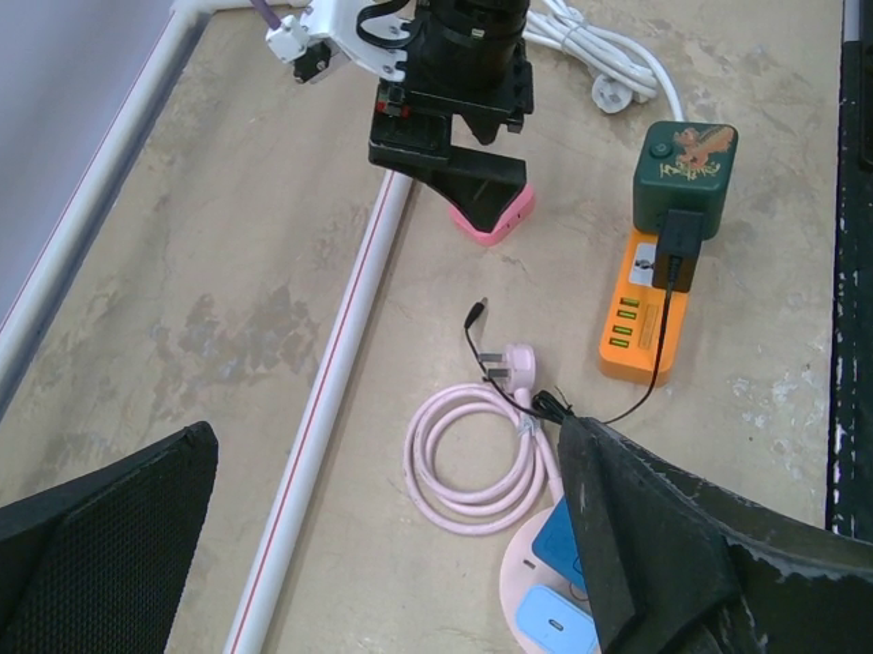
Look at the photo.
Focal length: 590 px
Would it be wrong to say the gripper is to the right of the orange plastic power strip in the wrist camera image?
yes
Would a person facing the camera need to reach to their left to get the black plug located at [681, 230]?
yes
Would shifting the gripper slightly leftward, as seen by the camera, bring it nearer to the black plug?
no
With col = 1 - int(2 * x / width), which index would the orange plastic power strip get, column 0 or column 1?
column 0
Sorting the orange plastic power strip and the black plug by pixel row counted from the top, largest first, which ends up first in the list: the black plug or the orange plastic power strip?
the orange plastic power strip
